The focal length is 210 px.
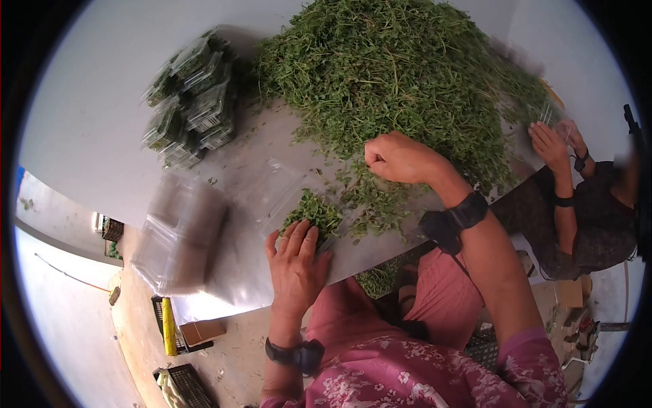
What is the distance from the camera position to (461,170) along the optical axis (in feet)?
1.17

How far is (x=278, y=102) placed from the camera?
1.684 feet

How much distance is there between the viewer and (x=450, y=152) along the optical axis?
0.34 meters

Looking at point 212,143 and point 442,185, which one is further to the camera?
point 212,143

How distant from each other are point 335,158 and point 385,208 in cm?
14.9

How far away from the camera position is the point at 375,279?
1060mm

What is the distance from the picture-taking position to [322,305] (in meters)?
0.49

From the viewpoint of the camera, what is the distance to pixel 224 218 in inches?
16.64

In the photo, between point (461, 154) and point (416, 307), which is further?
point (416, 307)

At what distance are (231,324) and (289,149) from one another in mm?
1292

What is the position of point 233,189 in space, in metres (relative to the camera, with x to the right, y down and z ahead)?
(-0.234, -0.048, 0.445)

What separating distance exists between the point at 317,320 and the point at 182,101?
2.372ft

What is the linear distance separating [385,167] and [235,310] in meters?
0.39

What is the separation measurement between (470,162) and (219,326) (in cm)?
161.0

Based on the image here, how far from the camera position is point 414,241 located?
349 millimetres

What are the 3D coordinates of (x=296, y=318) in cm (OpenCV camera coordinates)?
(-5.6, 16.6, 28.7)

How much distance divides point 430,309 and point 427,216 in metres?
0.21

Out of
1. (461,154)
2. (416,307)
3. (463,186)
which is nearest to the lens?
(463,186)

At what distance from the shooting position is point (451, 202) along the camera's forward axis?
0.797 ft

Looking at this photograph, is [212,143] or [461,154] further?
[212,143]

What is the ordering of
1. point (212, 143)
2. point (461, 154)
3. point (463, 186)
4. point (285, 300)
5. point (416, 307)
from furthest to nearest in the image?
point (212, 143), point (416, 307), point (461, 154), point (285, 300), point (463, 186)

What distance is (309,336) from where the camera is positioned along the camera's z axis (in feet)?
1.51

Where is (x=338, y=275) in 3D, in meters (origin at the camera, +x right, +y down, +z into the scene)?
(0.008, 0.115, 0.355)
